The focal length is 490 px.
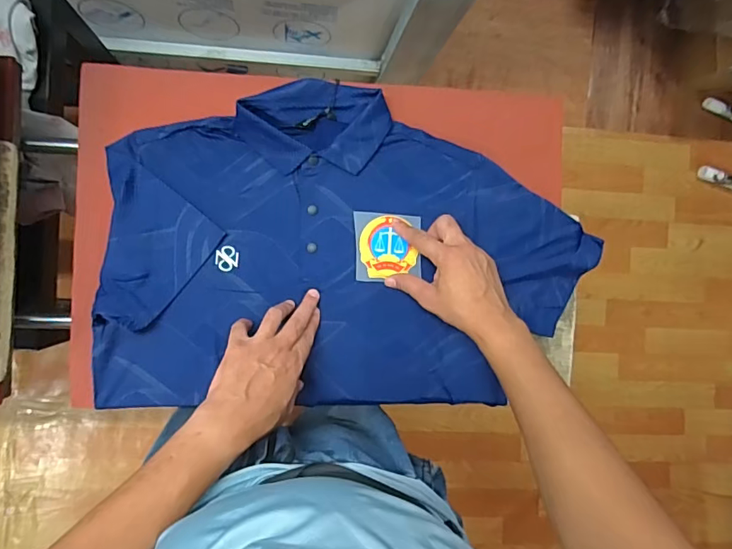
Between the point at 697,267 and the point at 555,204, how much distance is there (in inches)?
48.63

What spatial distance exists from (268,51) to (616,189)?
1.10 meters

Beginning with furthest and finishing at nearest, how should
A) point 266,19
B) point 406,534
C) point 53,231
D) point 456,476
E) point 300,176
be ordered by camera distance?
1. point 456,476
2. point 266,19
3. point 53,231
4. point 300,176
5. point 406,534

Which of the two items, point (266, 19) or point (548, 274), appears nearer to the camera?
point (548, 274)

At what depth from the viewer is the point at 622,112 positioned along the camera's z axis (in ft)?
5.03

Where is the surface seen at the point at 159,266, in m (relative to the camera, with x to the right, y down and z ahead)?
(-0.247, -0.009, 0.570)

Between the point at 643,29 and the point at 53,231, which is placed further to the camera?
the point at 643,29

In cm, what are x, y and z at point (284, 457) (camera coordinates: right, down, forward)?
(-8.1, 18.1, 48.0)

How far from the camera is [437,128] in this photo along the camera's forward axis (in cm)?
63.7

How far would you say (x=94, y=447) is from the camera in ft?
4.30

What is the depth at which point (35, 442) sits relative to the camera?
50.09 inches

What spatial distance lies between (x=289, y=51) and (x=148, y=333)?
34.58 inches

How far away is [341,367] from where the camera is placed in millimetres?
595

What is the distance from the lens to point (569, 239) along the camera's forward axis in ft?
2.10

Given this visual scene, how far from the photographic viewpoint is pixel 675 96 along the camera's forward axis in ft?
5.12

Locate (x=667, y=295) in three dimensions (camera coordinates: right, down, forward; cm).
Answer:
(93.9, 6.6, 155.0)

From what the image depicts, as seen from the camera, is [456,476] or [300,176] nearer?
[300,176]

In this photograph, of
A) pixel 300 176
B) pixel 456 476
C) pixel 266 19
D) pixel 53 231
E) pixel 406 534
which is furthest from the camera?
pixel 456 476

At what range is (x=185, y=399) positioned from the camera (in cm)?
57.6

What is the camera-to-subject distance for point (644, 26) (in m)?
1.55

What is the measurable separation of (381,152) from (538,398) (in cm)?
33.4

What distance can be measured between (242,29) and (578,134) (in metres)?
1.04

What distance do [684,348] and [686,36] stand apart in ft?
3.13
